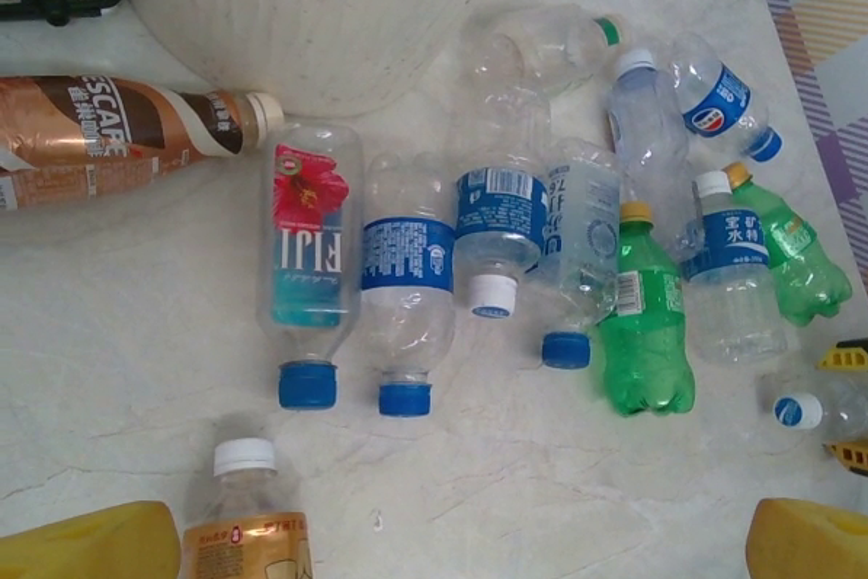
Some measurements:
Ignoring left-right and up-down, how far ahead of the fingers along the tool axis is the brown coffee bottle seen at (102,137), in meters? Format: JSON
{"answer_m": 0.214}
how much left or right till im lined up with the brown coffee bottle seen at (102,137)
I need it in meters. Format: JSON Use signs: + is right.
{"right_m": -0.170}
